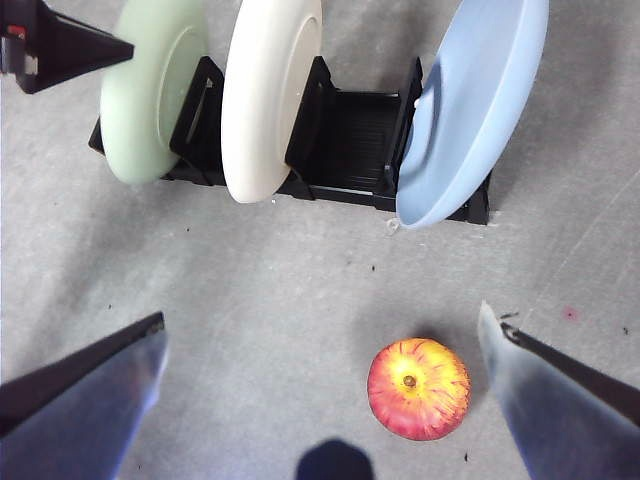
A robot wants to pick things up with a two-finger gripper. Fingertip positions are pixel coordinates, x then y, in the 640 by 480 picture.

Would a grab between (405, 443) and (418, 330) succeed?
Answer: Yes

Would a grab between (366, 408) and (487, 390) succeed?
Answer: Yes

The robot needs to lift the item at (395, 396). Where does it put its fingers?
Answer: [[419, 326], [425, 454]]

